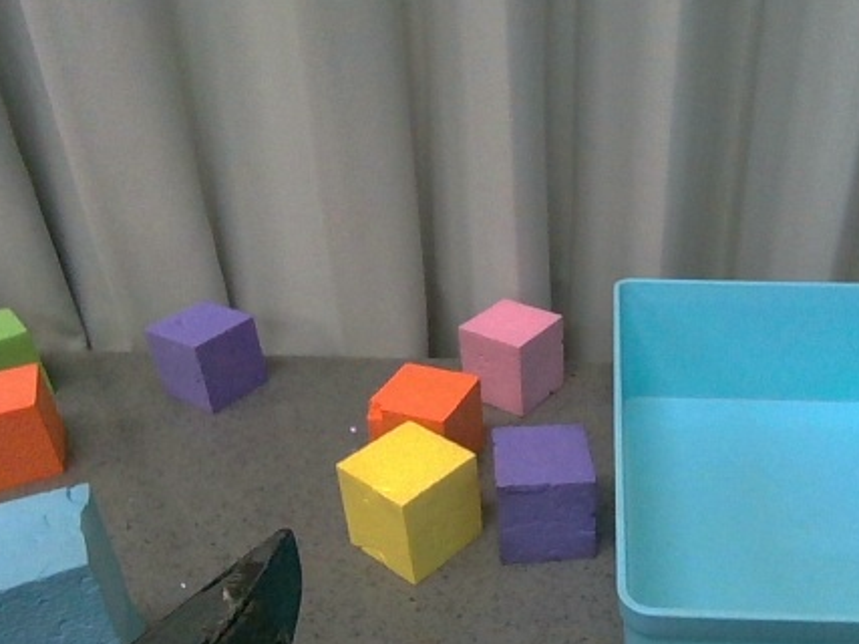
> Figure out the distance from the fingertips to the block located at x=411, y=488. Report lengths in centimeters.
roughly 37 cm
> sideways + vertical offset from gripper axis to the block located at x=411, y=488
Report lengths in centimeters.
left: 9 cm; down: 21 cm
